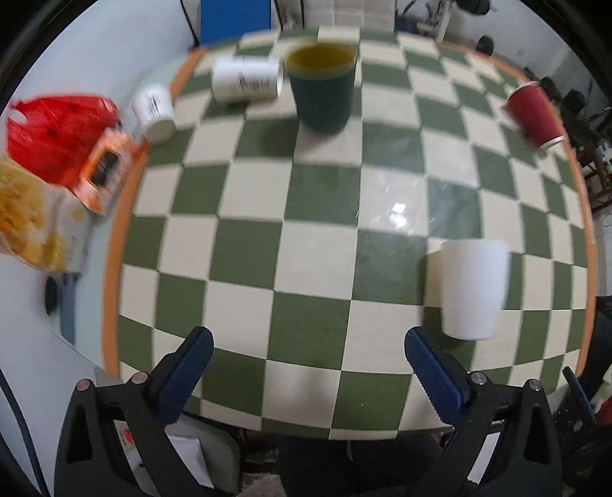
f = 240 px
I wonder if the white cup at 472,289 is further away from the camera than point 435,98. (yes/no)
no
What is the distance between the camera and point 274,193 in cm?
25
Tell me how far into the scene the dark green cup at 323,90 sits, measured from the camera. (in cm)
18
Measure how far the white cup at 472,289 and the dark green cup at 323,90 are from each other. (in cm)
22
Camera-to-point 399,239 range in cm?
23
